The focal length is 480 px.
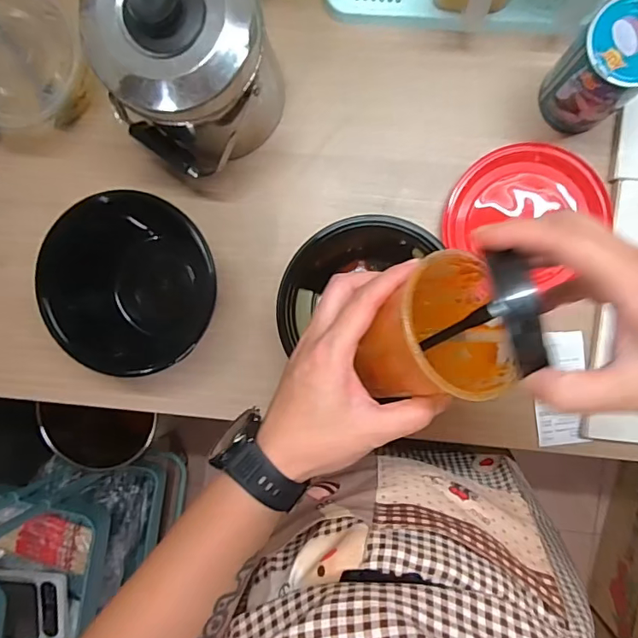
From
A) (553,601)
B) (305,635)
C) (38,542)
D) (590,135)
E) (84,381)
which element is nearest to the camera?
(305,635)

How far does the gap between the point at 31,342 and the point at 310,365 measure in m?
0.415

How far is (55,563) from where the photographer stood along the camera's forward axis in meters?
0.970

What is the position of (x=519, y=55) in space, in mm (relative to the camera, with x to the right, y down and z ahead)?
(207, -270, 492)

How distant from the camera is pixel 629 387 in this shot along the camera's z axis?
0.704ft

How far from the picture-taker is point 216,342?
521 millimetres

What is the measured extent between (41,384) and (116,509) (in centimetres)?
78.1

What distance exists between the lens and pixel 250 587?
1.252 feet

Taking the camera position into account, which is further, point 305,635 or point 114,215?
point 114,215

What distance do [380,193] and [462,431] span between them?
275 mm

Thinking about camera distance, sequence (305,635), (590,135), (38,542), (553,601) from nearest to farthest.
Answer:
(305,635) → (553,601) → (590,135) → (38,542)

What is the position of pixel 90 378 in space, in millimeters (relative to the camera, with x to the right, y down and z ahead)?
(-256, 68, 542)

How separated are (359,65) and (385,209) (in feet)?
0.504

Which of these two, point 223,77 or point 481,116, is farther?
point 481,116

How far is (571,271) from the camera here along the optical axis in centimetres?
22.7

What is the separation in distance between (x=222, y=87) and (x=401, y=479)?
0.370m

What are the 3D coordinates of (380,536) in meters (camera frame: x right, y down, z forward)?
(0.047, 0.164, 0.352)

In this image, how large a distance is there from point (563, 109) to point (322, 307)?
12.87 inches

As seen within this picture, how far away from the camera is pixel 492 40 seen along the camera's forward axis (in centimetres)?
49.9

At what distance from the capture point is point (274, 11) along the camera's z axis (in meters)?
0.501

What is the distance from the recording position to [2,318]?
55.6cm

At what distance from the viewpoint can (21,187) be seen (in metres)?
0.542

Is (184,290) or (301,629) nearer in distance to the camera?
(301,629)
